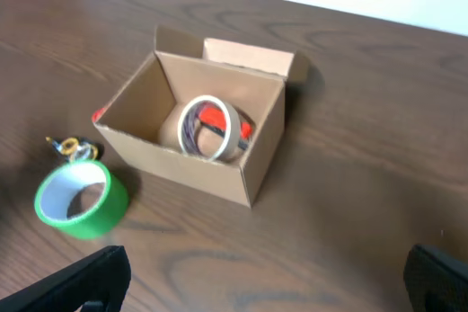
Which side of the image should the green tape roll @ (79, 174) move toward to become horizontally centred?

Right

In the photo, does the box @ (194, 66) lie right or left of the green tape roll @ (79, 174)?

Right

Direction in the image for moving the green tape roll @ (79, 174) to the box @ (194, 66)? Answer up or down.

Up

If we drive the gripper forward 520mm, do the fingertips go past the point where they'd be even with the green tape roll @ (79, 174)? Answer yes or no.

Yes

